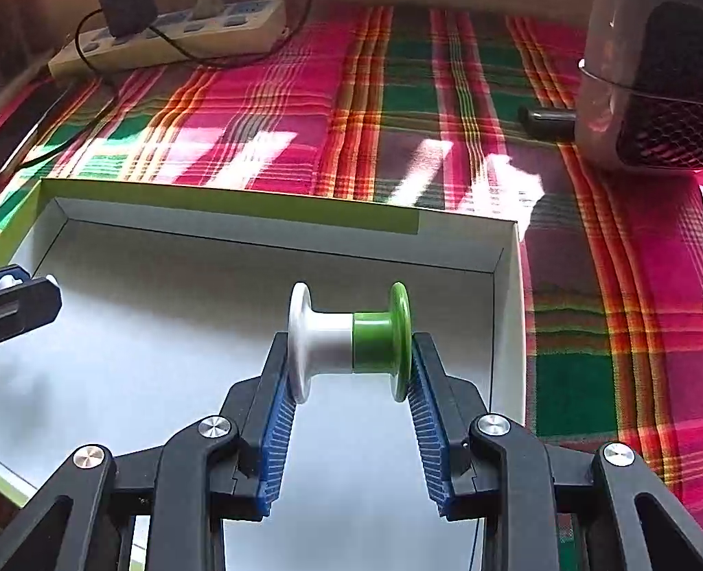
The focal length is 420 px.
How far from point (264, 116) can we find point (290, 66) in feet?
0.239

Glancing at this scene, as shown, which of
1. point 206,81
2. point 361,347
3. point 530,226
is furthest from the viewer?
point 206,81

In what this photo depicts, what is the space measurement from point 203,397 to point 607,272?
18.8 cm

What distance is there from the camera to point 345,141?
0.762 feet

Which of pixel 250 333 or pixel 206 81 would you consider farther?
pixel 206 81

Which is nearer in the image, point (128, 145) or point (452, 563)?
point (452, 563)

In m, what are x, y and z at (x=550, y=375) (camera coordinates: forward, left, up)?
(0.153, -0.079, -0.037)

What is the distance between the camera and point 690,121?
0.534 feet

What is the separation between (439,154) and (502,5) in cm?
26.3

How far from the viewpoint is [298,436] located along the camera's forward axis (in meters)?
0.146

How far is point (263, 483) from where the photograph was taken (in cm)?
7.1

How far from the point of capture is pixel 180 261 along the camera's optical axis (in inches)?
7.46

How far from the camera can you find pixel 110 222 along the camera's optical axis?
0.203m

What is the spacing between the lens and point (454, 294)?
0.567 feet

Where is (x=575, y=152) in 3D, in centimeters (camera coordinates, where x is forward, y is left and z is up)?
(22.5, -13.9, 7.9)

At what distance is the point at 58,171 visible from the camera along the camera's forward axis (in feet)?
0.793

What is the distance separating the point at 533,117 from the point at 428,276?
141 mm

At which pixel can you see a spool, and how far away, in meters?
[349, 340], 0.105 meters
